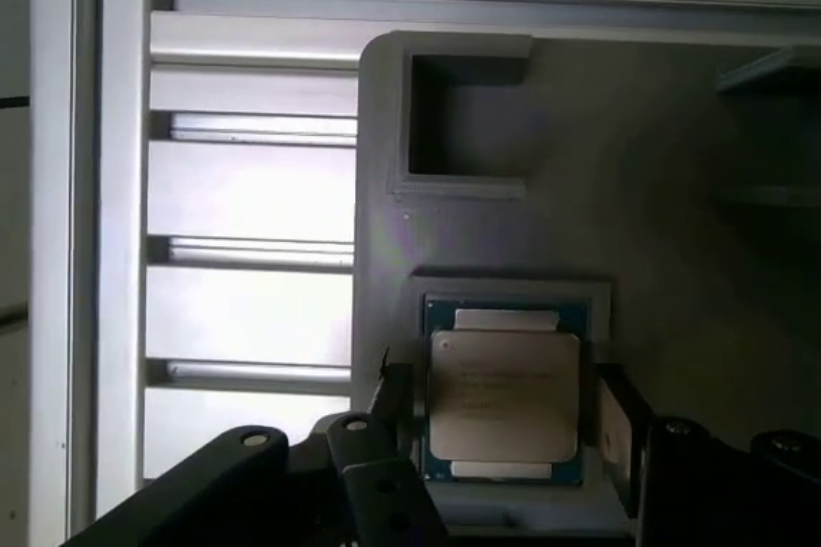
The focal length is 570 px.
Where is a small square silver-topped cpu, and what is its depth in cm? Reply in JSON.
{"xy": [505, 388], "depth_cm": 16.1}
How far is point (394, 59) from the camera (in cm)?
13.4
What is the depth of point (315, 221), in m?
0.178
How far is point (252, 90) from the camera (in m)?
0.177
